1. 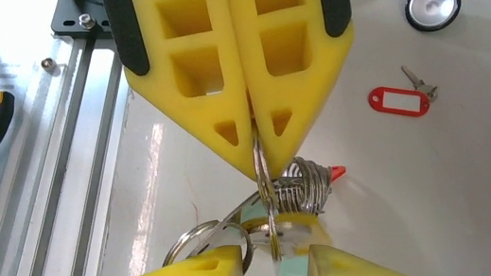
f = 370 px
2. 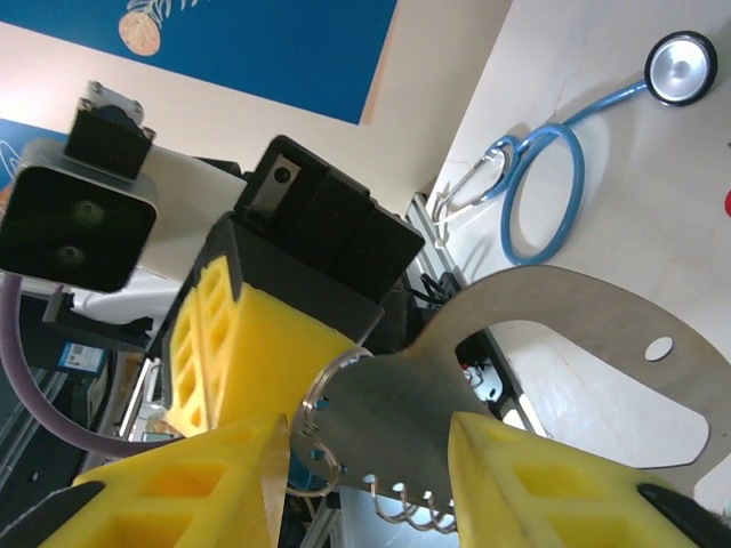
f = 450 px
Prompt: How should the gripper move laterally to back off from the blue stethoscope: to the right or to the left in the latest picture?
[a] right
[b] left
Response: b

